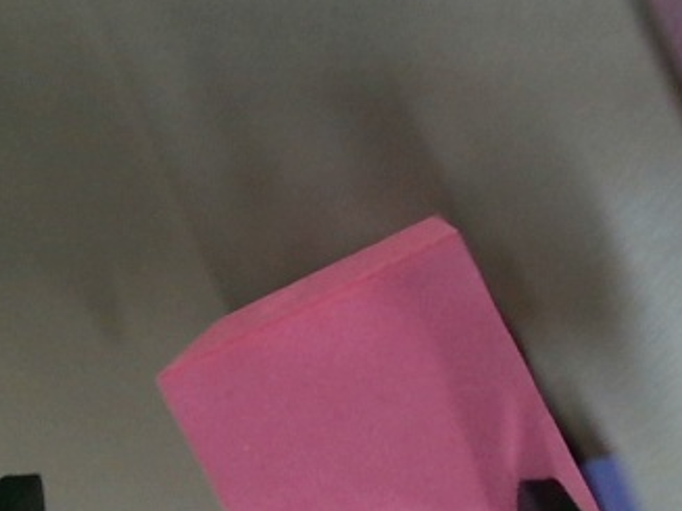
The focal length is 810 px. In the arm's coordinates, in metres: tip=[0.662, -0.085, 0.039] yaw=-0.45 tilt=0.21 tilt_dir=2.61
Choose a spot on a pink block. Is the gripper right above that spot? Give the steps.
Pink block: at (363, 416)
Spot straight below the gripper: (285, 482)
Offset right in the image ≈ 0.018 m
Offset up in the image ≈ 0.021 m
Image right, in the arm's axes = (cos(yaw), sin(yaw)) = (cos(-0.45), sin(-0.45)) = (0.900, -0.435)
Image up, in the arm's axes = (-sin(yaw), cos(yaw)) = (0.435, 0.900)
Move = offset right * image right + offset up * image up = 0.018 * (0.900, -0.435) + 0.021 * (0.435, 0.900) = (0.025, 0.011) m
Goal = tip + move = (0.662, -0.085) + (0.025, 0.011) = (0.687, -0.074) m
Distance to move = sqrt(0.025^2 + 0.011^2) = 0.027 m
Lined up (within 0.02 m)? 0.027 >= 0.02, so no
